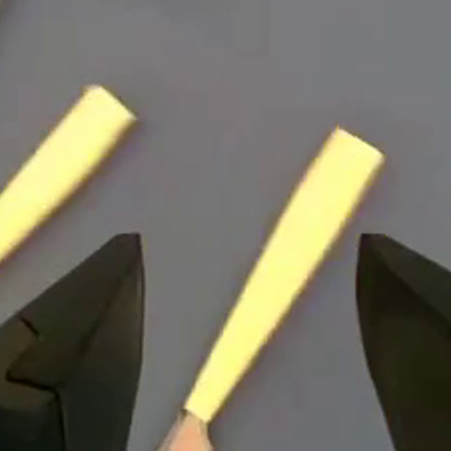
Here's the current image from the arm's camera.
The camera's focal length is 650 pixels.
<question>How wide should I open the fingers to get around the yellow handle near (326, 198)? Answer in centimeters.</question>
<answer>1.8 cm</answer>
